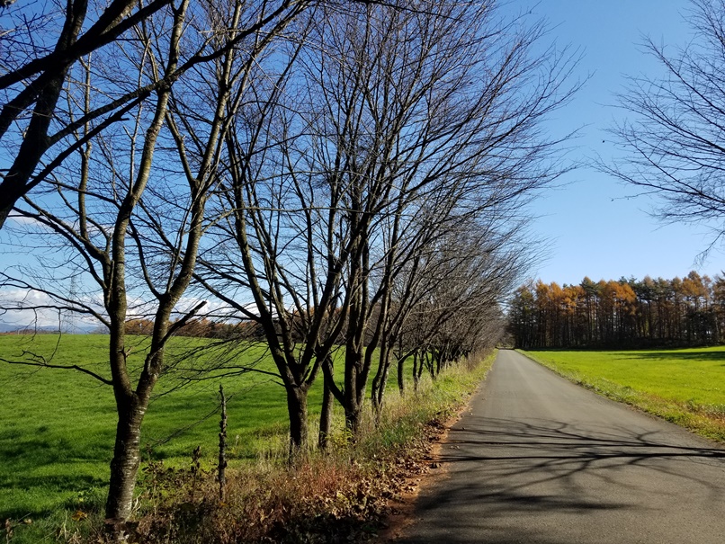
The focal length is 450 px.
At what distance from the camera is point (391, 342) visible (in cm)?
1073

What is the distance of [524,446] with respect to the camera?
8.41 meters

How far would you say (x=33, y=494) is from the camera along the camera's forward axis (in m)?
10.6

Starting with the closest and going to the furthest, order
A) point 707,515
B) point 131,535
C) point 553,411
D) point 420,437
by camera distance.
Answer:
1. point 131,535
2. point 707,515
3. point 420,437
4. point 553,411

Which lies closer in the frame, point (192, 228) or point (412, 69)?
point (192, 228)

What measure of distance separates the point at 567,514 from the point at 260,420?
52.9 ft

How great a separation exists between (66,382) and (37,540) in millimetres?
29541

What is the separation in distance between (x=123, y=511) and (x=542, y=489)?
4777mm

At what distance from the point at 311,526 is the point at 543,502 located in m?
2.78

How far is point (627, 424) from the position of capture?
448 inches

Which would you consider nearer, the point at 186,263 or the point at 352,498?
the point at 186,263

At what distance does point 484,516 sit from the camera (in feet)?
15.6

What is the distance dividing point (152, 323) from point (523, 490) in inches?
217

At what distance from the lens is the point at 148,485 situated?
17.3 feet

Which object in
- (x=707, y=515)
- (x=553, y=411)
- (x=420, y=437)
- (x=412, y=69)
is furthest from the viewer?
(x=553, y=411)

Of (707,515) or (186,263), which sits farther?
(707,515)

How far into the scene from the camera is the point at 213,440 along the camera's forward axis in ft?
51.9

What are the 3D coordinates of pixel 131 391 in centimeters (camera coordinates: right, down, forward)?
(-186, 96, 361)

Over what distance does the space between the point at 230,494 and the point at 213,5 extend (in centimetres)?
505

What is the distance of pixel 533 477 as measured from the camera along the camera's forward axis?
6.29 meters

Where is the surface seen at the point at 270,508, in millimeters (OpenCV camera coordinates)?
(-925, 2373, 4492)

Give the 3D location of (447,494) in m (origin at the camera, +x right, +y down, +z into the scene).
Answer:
(1.04, 2.74, 5.50)

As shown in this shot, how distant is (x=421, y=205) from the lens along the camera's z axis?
7535 mm
